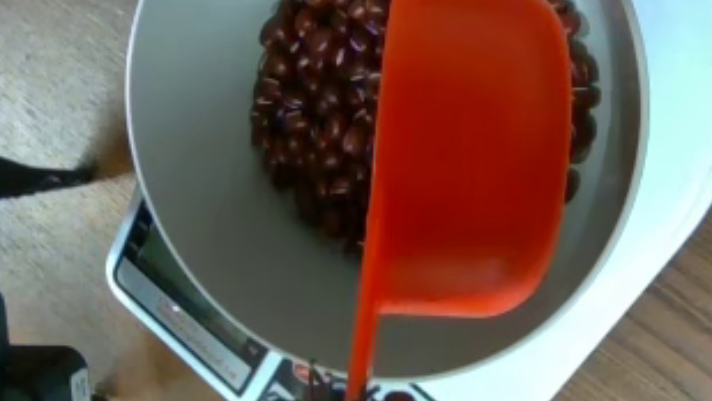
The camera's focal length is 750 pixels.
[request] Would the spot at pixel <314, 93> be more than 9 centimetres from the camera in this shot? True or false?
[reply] true
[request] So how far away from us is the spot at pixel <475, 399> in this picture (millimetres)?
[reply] about 229 millimetres
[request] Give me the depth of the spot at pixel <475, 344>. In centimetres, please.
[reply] about 16.3 centimetres
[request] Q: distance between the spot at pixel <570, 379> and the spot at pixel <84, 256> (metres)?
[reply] about 0.198 metres
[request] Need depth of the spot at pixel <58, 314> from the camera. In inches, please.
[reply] about 12.8 inches
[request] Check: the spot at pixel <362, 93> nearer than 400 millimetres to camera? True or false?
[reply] true
